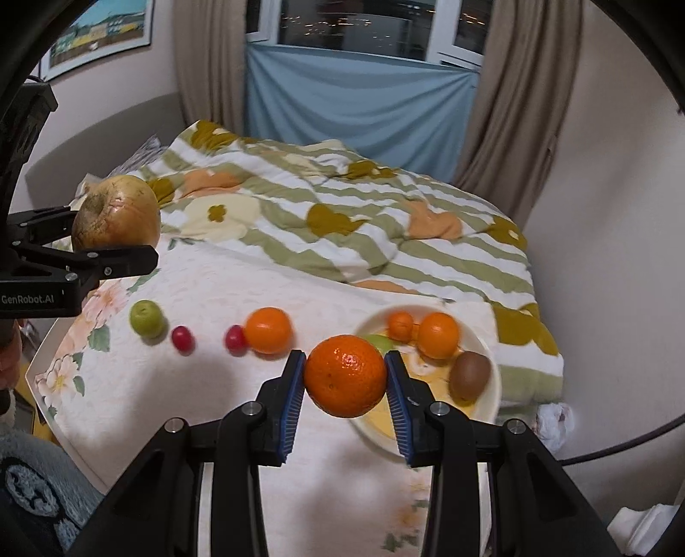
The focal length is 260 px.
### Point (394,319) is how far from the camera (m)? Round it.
about 0.32 m

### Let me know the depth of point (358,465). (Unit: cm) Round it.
about 23 cm

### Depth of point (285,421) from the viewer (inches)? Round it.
about 3 in

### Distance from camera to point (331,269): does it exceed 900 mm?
nope

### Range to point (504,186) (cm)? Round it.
about 112 cm

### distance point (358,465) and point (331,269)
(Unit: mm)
about 445 mm

